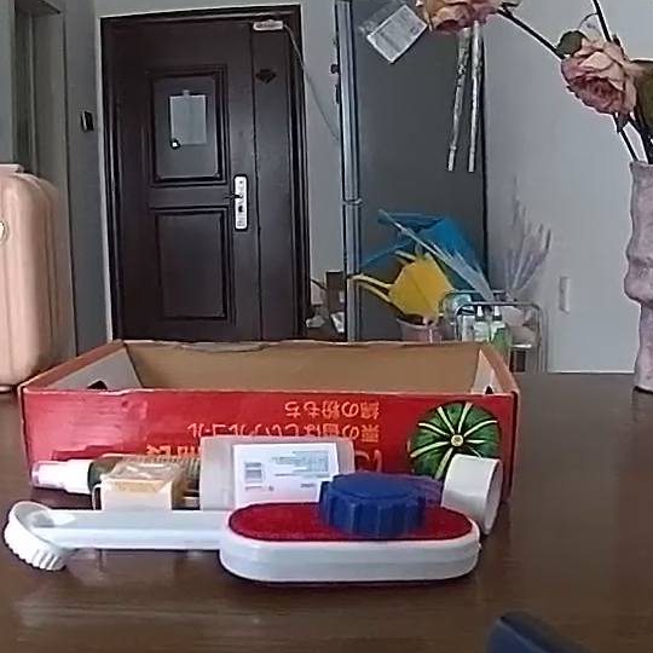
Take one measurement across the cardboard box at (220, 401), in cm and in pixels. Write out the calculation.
Physical span: about 32.2 cm
Edge pixels: (20, 395), (516, 411)
Apparent span = sqrt((516 - 20)^2 + (411 - 395)^2) = 496 px
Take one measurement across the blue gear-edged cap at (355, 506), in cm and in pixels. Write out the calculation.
Physical span: about 5.3 cm
Edge pixels: (318, 506), (426, 506)
Apparent span = 426 - 318 = 108 px
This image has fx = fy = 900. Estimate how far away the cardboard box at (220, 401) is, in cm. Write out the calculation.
Depth = focal length * physical span / apparent span = 900 * 32.2 / 496 = 58.4 cm
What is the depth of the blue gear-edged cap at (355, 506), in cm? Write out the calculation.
Depth = focal length * physical span / apparent span = 900 * 5.3 / 108 = 44.2 cm
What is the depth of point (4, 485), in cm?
62.5
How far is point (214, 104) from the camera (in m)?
5.003
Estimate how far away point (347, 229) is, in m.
3.424
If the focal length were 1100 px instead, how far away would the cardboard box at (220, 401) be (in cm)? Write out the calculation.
Depth = focal length * physical span / apparent span = 1100 * 32.2 / 496 = 71.4 cm
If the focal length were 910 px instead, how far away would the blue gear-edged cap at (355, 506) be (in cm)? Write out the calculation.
Depth = focal length * physical span / apparent span = 910 * 5.3 / 108 = 44.7 cm
